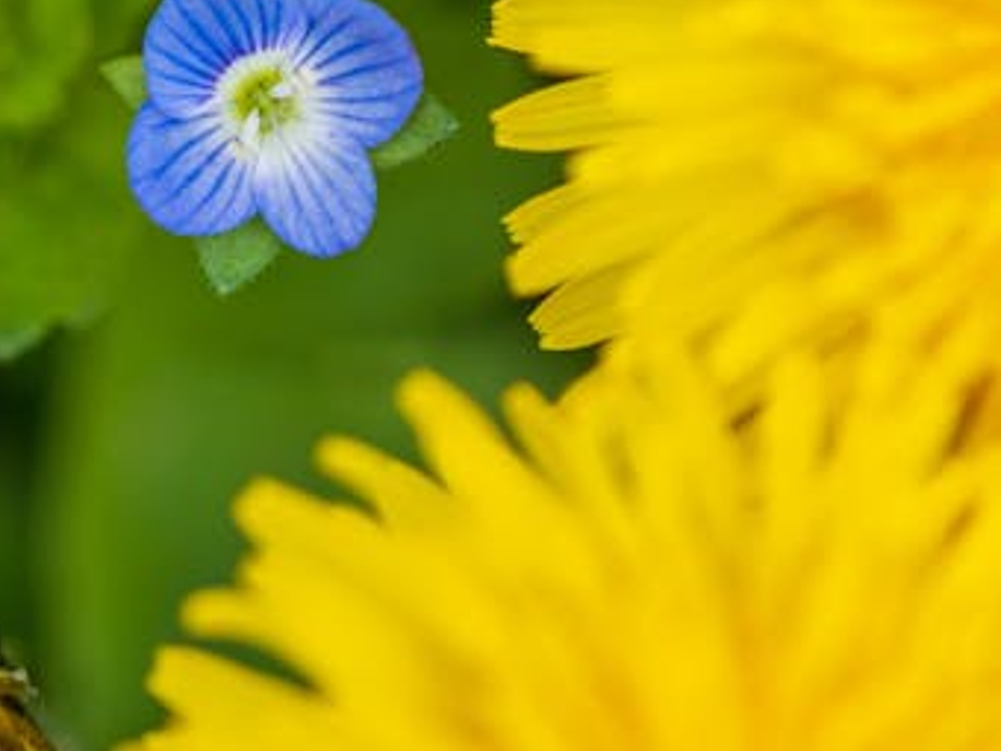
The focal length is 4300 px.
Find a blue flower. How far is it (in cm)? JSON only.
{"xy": [269, 110], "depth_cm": 15.0}
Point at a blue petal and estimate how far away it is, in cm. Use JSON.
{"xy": [357, 66], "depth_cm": 14.9}
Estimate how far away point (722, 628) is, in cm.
13.4
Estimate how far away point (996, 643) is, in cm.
13.5
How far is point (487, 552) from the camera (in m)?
0.134
